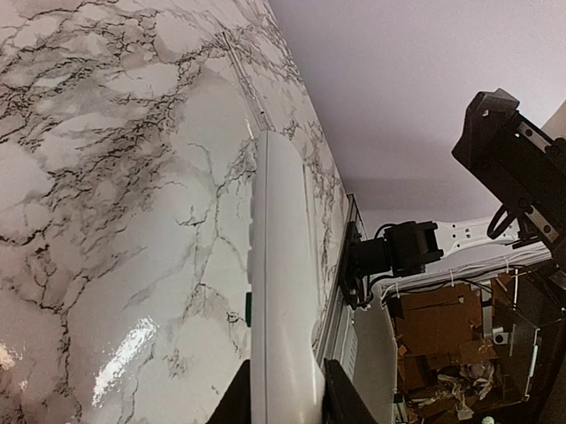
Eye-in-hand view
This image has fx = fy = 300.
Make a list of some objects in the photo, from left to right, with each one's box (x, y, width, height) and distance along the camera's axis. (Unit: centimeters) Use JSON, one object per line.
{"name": "brown cardboard box", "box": [396, 284, 85, 73], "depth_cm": 222.2}
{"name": "brown cardboard box", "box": [402, 357, 24, 35], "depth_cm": 258.5}
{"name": "brown cardboard box", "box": [426, 352, 37, 18], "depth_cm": 246.3}
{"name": "crumpled plastic bag", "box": [438, 375, 36, 45], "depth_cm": 250.0}
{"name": "brown cardboard box", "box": [459, 340, 39, 25], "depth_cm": 233.1}
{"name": "crumpled plastic bag", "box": [460, 361, 35, 39], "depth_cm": 241.5}

